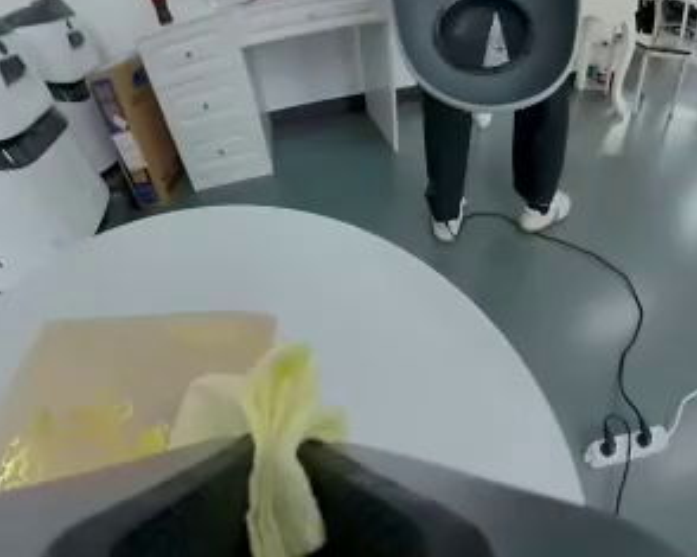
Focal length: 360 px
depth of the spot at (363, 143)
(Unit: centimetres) 174.0 cm
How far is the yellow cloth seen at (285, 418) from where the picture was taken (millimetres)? 97 mm
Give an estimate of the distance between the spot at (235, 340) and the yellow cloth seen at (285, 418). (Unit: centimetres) 6.5 cm
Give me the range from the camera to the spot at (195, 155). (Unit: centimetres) 144.0 cm
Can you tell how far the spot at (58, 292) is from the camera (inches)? 10.0 in
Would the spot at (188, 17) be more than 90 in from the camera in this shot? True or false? false
